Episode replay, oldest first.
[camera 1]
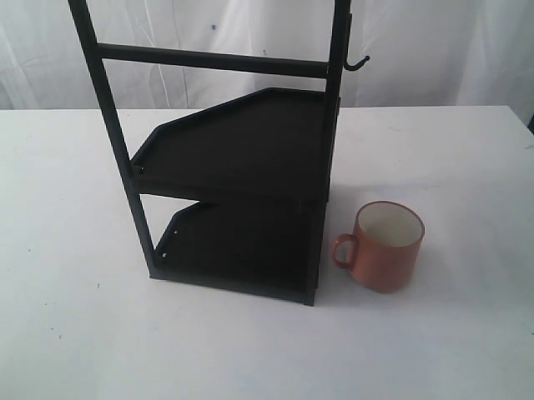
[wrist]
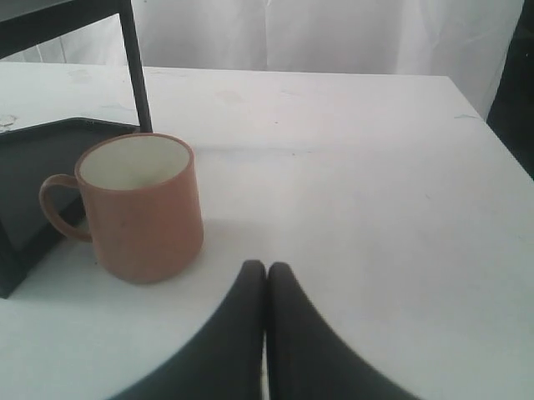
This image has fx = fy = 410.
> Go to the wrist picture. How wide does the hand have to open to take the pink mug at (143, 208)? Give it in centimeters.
around 11.3 centimeters
